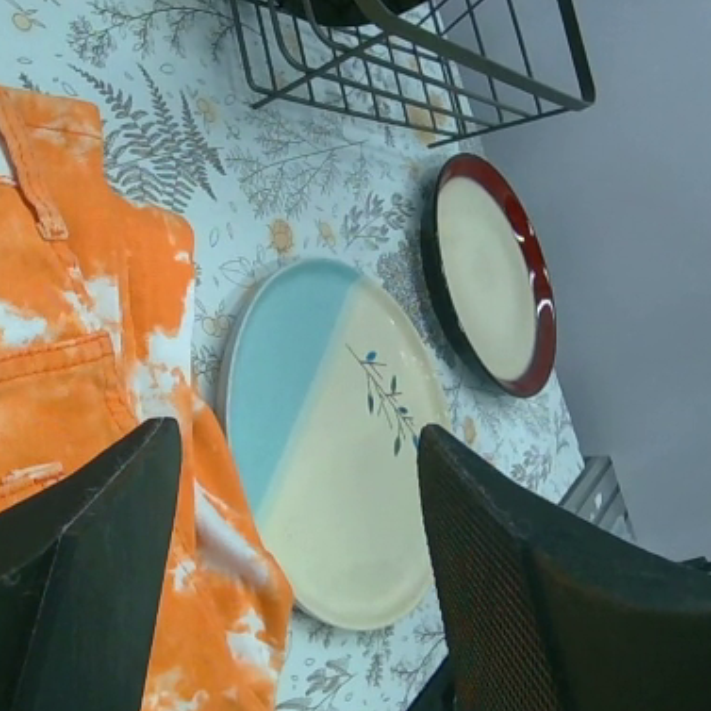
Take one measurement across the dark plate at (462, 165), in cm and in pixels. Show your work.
Physical size ≈ 19.8 cm
Edge pixels: (454, 158), (519, 394)
Size in the image = sqrt((519 - 454)^2 + (394 - 158)^2) = 245 px
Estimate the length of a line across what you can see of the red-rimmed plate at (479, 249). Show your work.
Physical size ≈ 19.9 cm
Edge pixels: (456, 155), (516, 395)
Size in the image = sqrt((516 - 456)^2 + (395 - 155)^2) = 247 px
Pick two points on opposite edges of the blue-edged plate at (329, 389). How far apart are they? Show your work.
Physical size ≈ 20.7 cm
Edge pixels: (285, 269), (403, 613)
Size in the image = sqrt((403 - 285)^2 + (613 - 269)^2) = 364 px
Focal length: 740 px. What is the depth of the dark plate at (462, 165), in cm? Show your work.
Distance = focal length * physical size / size in the image = 740 * 19.8 / 245 = 59.8 cm
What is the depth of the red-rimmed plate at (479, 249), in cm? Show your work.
Distance = focal length * physical size / size in the image = 740 * 19.9 / 247 = 59.6 cm
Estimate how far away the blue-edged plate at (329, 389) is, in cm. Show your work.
Distance = focal length * physical size / size in the image = 740 * 20.7 / 364 = 42.1 cm
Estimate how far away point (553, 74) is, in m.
0.674
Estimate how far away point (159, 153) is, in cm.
36.8
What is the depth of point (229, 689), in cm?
28.5
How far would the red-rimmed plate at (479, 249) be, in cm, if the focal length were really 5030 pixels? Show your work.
Distance = focal length * physical size / size in the image = 5030 * 19.9 / 247 = 405.3 cm
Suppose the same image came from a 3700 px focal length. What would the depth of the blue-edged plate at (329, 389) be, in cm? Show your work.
Distance = focal length * physical size / size in the image = 3700 * 20.7 / 364 = 210.4 cm
